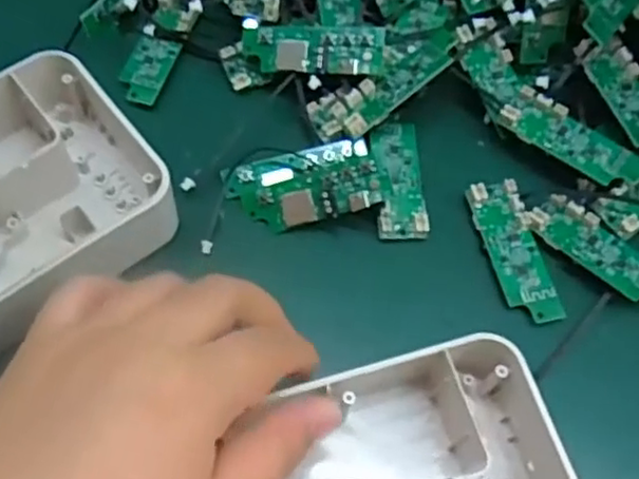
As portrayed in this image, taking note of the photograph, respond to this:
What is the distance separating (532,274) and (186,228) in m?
0.159

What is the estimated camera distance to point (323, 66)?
0.349 metres

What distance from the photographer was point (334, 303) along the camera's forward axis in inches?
12.68

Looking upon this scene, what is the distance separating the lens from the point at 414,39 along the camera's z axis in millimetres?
364

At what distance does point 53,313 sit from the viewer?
0.245 metres

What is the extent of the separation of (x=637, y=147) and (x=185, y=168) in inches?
8.42

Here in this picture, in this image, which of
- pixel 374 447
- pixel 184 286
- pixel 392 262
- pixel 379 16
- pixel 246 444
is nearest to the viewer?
pixel 246 444

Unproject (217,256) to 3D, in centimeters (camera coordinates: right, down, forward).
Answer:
(-4.7, 0.8, 32.7)

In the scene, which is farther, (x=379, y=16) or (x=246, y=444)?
(x=379, y=16)

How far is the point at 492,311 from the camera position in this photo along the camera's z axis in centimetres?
32.2

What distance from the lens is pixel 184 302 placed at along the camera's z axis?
246 millimetres

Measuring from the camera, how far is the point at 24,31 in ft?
1.722

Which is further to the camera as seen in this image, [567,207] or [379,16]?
[379,16]

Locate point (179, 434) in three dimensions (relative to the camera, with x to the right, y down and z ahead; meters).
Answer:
(-0.042, 0.058, 0.213)

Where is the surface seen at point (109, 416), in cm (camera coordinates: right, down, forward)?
(-6.0, 5.0, 20.4)

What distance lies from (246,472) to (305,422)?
0.026m

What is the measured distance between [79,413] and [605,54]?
0.295 metres

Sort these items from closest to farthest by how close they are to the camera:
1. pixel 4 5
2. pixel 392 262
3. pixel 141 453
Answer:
pixel 141 453
pixel 392 262
pixel 4 5

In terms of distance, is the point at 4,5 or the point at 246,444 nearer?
the point at 246,444

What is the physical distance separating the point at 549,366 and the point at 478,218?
0.074 m

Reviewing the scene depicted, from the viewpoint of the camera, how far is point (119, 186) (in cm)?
33.7

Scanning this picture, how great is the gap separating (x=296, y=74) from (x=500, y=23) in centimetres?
10.5

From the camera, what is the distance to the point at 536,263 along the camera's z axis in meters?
0.328
